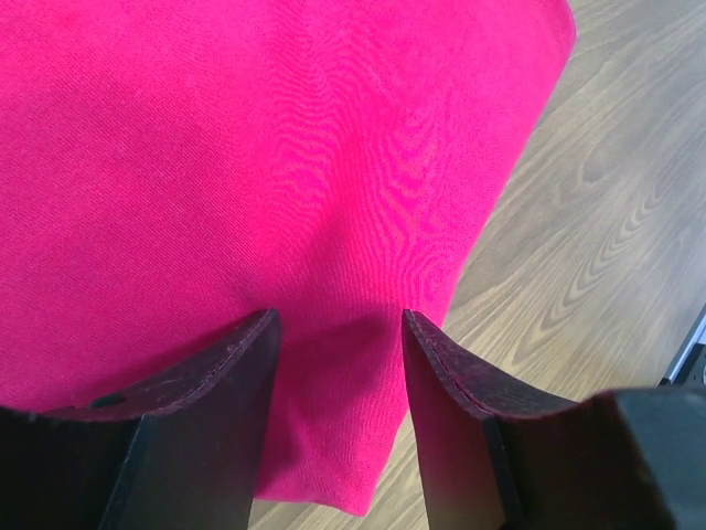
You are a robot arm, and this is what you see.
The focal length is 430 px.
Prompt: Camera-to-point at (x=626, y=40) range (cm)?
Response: It's roughly 31.5 centimetres from the lens.

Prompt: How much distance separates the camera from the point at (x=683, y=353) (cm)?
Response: Its depth is about 47.4 centimetres.

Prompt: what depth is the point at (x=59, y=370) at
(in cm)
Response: About 10.9 centimetres.

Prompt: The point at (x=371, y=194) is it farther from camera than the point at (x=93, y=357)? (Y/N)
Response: Y

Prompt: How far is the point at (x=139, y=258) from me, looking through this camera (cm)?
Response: Roughly 11.7 centimetres from the viewpoint.

